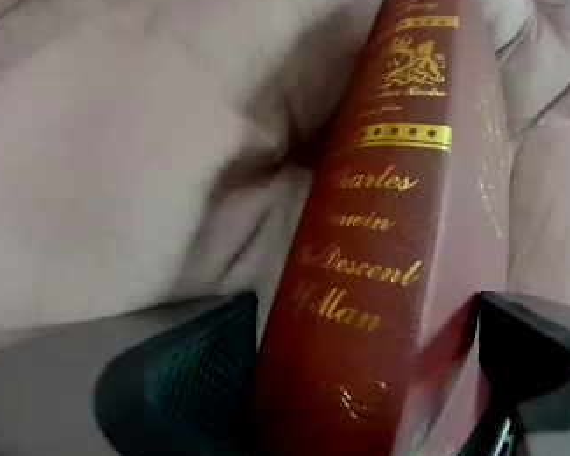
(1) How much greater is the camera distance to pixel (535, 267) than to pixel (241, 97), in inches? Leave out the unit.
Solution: 4.4
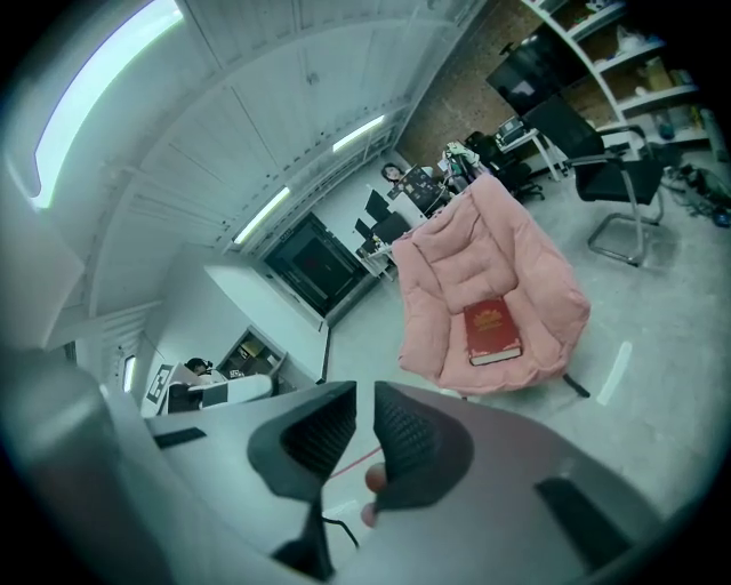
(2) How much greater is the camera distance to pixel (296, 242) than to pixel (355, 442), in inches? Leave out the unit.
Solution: 114.0
